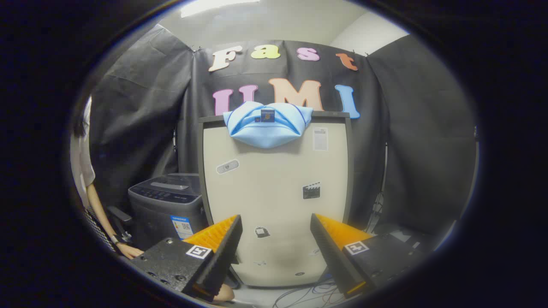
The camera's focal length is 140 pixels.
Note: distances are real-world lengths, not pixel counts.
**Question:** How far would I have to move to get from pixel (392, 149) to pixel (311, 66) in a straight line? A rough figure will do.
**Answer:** 89 centimeters

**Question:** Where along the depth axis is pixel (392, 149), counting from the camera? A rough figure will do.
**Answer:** 76 centimeters

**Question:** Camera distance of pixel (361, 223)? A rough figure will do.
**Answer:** 84 centimeters

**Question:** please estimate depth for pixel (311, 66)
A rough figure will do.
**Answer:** 74 centimeters

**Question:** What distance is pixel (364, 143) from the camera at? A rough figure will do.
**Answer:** 80 centimeters

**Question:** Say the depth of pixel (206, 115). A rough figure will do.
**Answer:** 77 centimeters

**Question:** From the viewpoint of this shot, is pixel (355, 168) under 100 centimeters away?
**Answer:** yes

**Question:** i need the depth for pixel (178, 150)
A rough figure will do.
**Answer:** 75 centimeters

